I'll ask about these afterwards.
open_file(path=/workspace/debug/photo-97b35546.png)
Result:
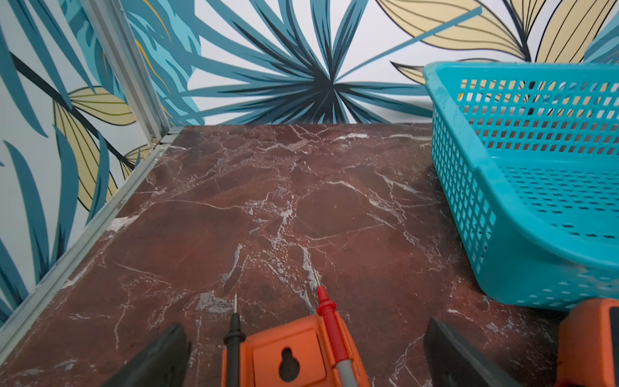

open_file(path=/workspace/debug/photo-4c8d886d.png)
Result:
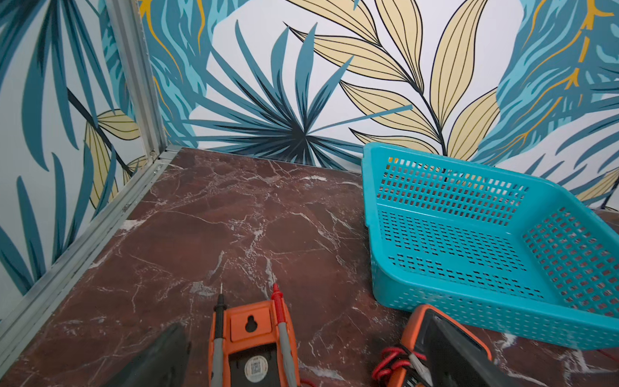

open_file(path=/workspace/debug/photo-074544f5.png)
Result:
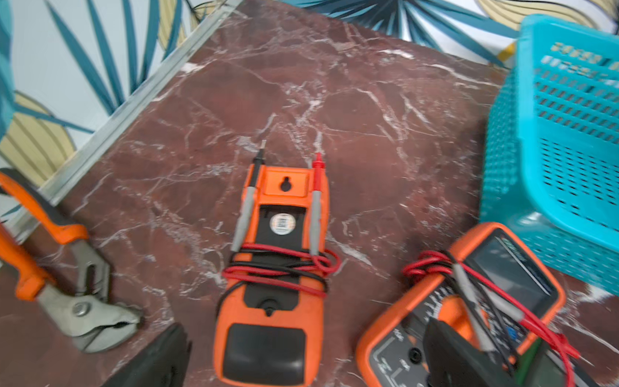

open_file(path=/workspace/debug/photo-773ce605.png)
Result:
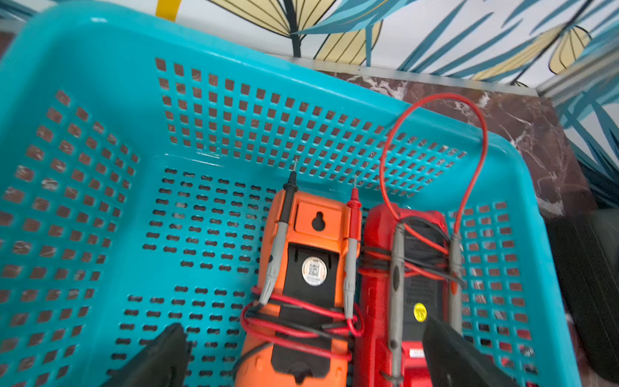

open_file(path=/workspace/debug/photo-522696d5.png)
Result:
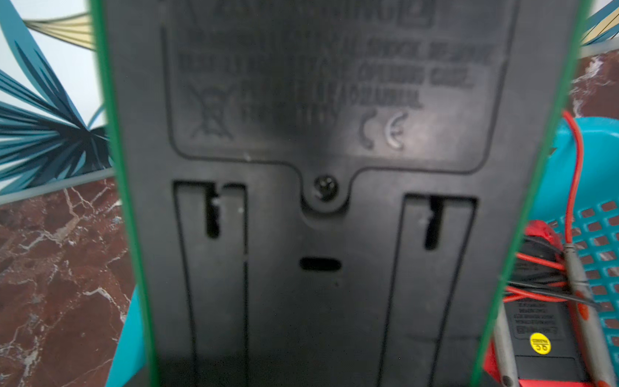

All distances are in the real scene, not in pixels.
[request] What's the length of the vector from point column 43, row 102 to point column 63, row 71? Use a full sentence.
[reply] Measured in 3D, the distance from point column 43, row 102 to point column 63, row 71 is 5.4cm.
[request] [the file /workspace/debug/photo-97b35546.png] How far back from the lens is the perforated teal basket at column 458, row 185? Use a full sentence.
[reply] By my estimate, the perforated teal basket at column 458, row 185 is 22.6cm from the camera.
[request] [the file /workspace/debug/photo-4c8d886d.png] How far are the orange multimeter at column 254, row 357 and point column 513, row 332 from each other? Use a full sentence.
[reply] From the orange multimeter at column 254, row 357 to point column 513, row 332 it is 31.8cm.
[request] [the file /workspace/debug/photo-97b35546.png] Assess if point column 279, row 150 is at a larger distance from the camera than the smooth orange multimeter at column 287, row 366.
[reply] yes
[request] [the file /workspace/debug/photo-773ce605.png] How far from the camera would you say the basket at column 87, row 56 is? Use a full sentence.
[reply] The depth at the basket at column 87, row 56 is 13.8cm.
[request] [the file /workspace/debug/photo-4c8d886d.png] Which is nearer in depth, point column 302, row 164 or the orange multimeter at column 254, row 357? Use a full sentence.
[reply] Depth-wise, of point column 302, row 164 and the orange multimeter at column 254, row 357, the nearer is the orange multimeter at column 254, row 357.
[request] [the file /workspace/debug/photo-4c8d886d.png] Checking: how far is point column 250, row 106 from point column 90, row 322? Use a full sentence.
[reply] The distance of point column 250, row 106 from point column 90, row 322 is about 39.5cm.
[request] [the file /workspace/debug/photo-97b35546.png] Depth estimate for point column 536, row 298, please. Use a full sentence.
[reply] The distance from the camera to point column 536, row 298 is 17.7cm.
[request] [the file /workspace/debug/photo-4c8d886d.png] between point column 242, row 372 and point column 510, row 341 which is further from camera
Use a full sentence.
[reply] Between point column 242, row 372 and point column 510, row 341, the more distant from the lens is point column 510, row 341.
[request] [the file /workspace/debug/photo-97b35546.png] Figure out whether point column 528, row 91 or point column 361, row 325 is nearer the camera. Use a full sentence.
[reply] Between point column 361, row 325 and point column 528, row 91, the one that comes first in depth is point column 361, row 325.
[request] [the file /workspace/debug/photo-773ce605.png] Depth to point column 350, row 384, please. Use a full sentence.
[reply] Relative to the camera, point column 350, row 384 sits at a depth of 21.6cm.
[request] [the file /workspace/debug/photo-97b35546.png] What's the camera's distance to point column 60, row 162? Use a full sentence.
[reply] Seen from the camera, point column 60, row 162 lies at a depth of 29.5cm.
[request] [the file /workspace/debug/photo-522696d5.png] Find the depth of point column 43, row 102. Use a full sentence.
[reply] The distance from the camera to point column 43, row 102 comes out to 27.1cm.
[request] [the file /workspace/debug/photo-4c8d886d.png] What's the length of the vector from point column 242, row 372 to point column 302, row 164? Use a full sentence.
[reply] Measured point to point, point column 242, row 372 and point column 302, row 164 are 41.8cm apart.
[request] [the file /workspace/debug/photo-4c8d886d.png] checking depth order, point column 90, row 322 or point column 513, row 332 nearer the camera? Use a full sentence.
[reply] Looking at point column 90, row 322 and point column 513, row 332, the camera sits closer to point column 90, row 322.
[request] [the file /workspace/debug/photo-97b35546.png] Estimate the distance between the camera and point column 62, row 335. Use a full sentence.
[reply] Relative to the camera, point column 62, row 335 sits at a depth of 18.8cm.
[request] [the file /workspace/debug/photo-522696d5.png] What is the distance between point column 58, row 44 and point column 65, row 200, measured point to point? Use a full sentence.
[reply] Point column 65, row 200 lies at a distance from point column 58, row 44 of about 20.0cm.
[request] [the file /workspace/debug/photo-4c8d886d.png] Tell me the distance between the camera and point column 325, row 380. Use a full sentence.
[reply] The camera is separated from point column 325, row 380 by 25.7cm.
